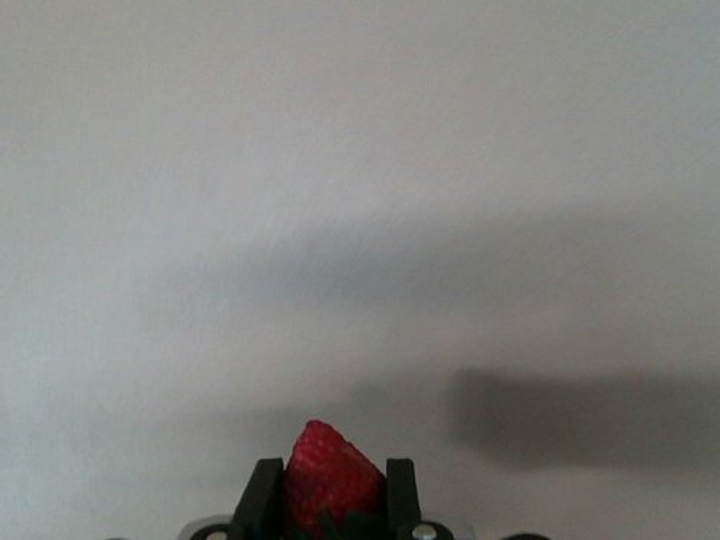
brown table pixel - No brown table in view
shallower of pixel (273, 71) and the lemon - Not in view
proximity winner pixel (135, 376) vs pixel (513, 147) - Pixel (513, 147)
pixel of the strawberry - (333, 501)
